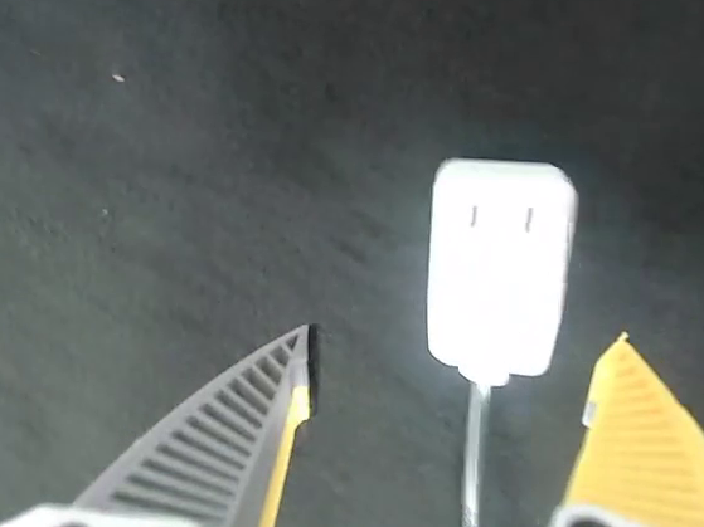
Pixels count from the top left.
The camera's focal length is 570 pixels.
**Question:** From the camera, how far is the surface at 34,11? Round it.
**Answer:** 16 centimetres

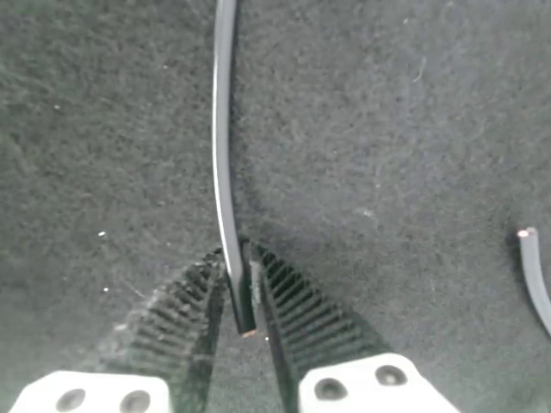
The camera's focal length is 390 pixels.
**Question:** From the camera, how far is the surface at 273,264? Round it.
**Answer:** 11 centimetres

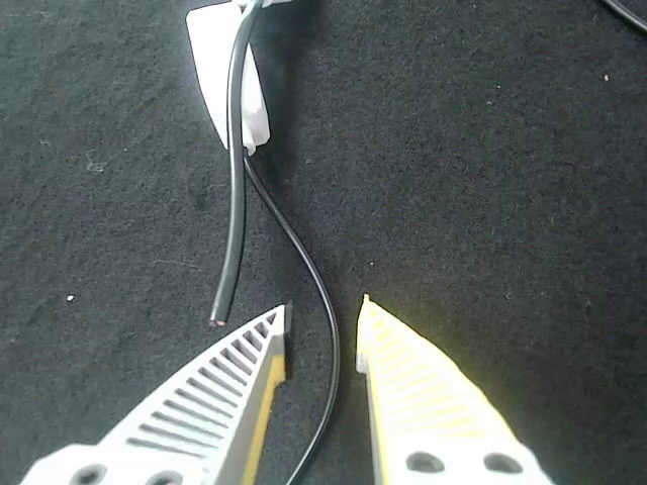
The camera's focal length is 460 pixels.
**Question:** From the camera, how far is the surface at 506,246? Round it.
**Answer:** 15 centimetres

